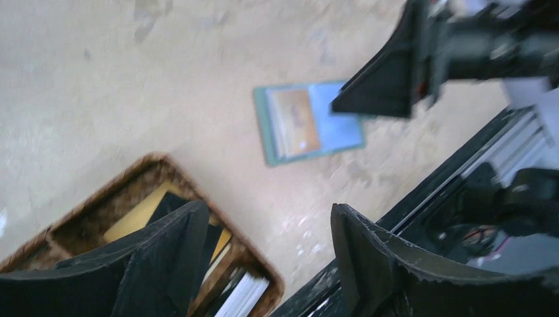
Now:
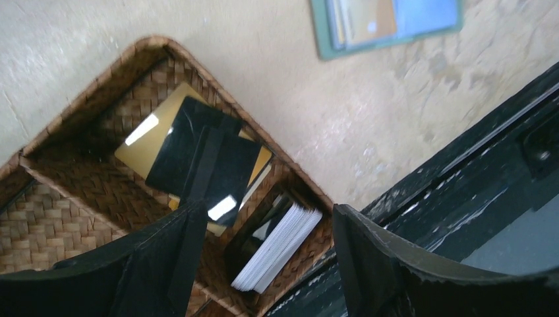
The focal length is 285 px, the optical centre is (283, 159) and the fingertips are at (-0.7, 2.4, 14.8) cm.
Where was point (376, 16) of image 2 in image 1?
[305, 138]
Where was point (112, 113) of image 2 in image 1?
[107, 204]
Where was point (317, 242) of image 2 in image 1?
[264, 305]
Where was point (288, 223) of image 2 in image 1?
[241, 289]
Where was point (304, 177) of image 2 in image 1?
[256, 254]
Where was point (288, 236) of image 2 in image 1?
[241, 302]
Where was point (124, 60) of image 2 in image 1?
[134, 168]
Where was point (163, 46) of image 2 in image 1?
[160, 159]
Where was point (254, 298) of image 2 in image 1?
out of view
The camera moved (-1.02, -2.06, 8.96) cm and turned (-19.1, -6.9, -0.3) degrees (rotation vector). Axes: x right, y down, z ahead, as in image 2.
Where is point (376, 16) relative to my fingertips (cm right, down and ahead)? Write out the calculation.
Same point in image 1: (305, 138)
Lens distortion: small
Corrected for the turn = (305, 138) rotated by (19.1, 6.9, 0.3) degrees = (344, 35)
Disparity in x = 344 − 376 = -32 px
Pixels from centre = 344 − 283 = 61 px
Depth = (focal length × move right − pixels from centre × move ahead) / disparity = (285 × (-1.02) − 61 × 8.96) / (-32) = (-290.7 − 546.56) / (-32) = -837.26 / (-32) = 26.2 cm
Right of the camera = (x − centre x) × depth / focal length = (376 − 283) × 26.2 / 285 = 8.5 cm
Down from the camera = (y − centre y) × depth / focal length = (16 − 159) × 26.2 / 285 = -13.1 cm
Offset = (right, down, depth) − fingertips = (8.5, -13.1, 26.2) − (-0.7, 2.4, 14.8) = (9.2, -15.5, 11.4) cm
If I closed now, would that point be between the fingertips? no
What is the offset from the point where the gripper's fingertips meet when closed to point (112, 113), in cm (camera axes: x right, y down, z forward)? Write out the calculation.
Same point in image 1: (107, 204)
Lens distortion: small
Corrected for the turn = (107, 204) rotated by (19.1, 6.9, 0.3) degrees = (151, 107)
Disparity in x = 151 − 112 = 39 px
Pixels from centre = 151 − 283 = -132 px
Depth = (focal length × move right − pixels from centre × move ahead) / disparity = (285 × (-1.02) − (-132) × 8.96) / 39 = (-290.7 − (-1182.72)) / 39 = 892.02 / 39 = 22.9 cm
Right of the camera = (x − centre x) × depth / focal length = (112 − 283) × 22.9 / 285 = -13.7 cm
Down from the camera = (y − centre y) × depth / focal length = (113 − 159) × 22.9 / 285 = -3.7 cm
Offset = (right, down, depth) − fingertips = (-13.7, -3.7, 22.9) − (-0.7, 2.4, 14.8) = (-13.0, -6.1, 8.1) cm
If I closed now, would that point be between the fingertips? no
